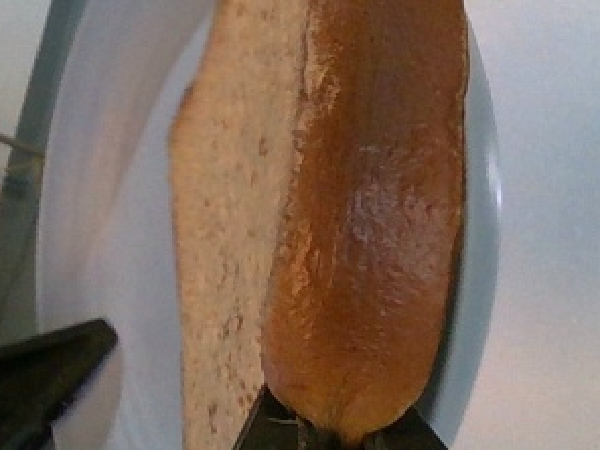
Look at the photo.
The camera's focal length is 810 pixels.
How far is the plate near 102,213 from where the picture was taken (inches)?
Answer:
The depth is 11.2 in.
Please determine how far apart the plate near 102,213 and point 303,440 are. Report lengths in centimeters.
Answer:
Approximately 21.6 cm.
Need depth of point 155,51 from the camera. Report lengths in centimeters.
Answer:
About 26.5 cm.
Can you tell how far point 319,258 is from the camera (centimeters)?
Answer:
Approximately 8.4 cm.
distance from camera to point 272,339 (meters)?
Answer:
Depth: 0.086 m.
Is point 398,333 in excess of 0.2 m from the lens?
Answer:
no
